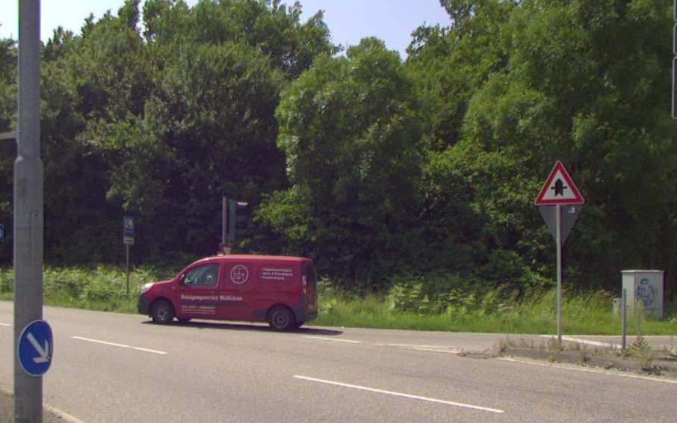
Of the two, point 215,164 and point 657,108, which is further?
point 215,164

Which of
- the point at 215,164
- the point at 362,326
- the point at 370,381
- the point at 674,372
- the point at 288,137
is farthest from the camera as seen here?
the point at 215,164

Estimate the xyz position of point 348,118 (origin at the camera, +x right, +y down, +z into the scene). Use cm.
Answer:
(28, -304, 2592)

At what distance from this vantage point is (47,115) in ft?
102

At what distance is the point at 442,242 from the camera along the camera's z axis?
2773 cm

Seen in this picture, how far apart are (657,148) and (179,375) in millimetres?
21876

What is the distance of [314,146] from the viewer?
27266 millimetres

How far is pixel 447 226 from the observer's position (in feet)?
92.7

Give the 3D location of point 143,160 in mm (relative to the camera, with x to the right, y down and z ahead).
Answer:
(-7789, -1997, 29034)

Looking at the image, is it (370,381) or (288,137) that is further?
(288,137)

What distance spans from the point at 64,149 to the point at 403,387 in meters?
27.4

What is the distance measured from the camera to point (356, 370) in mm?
10577

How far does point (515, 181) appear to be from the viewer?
2842cm

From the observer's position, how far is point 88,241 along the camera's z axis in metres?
30.9

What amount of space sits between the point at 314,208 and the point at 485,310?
7797mm

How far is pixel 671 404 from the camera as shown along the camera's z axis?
8.76 metres

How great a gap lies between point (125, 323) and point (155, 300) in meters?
1.14

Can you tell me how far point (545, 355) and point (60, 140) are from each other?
2520cm

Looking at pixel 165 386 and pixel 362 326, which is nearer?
pixel 165 386

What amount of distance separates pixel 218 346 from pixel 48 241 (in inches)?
943

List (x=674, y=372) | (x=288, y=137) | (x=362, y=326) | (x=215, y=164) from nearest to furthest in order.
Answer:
(x=674, y=372), (x=362, y=326), (x=288, y=137), (x=215, y=164)

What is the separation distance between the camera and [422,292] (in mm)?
23302

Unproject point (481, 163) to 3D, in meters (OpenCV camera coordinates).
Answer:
(5.16, -1.67, 28.49)
